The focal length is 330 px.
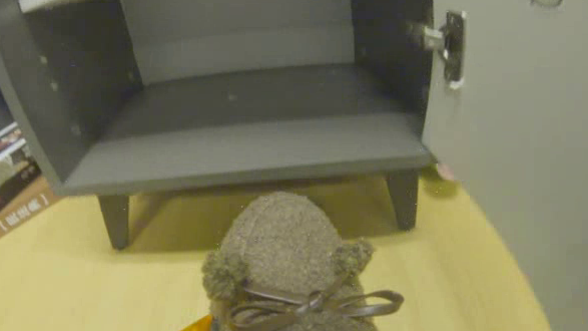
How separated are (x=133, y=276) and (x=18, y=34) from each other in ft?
1.011

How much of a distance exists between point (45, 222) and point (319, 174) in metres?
0.420

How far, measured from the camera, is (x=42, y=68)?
22.6 cm

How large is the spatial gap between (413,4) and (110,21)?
383mm

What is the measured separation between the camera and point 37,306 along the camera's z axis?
0.812ft

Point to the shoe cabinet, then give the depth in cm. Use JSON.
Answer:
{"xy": [213, 77], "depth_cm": 48.6}

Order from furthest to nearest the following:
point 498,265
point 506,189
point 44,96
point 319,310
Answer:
1. point 498,265
2. point 44,96
3. point 506,189
4. point 319,310

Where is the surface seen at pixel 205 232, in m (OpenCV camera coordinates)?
(-0.106, 0.093, 0.381)

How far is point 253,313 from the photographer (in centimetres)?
11.2

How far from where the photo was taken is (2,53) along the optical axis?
0.550ft

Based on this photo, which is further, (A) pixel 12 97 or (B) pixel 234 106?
(B) pixel 234 106

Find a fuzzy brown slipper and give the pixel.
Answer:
(294,288)

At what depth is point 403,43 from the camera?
327mm

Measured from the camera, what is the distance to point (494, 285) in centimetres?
28.9

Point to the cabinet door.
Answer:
(564, 127)

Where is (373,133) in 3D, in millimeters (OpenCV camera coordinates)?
(77, -36, 311)

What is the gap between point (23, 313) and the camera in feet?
0.769

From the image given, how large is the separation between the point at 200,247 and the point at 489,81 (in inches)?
13.38

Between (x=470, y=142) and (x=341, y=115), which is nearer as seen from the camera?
(x=470, y=142)

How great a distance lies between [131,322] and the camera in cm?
25.0

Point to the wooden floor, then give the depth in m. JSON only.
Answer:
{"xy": [23, 308], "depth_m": 0.241}
